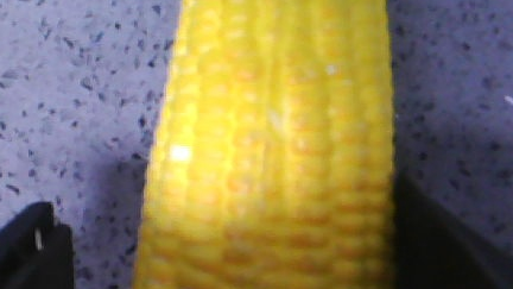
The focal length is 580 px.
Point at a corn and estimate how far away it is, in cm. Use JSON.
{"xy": [264, 266], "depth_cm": 9.8}
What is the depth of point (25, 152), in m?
0.146
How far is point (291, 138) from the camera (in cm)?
10.3
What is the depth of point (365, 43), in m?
0.110
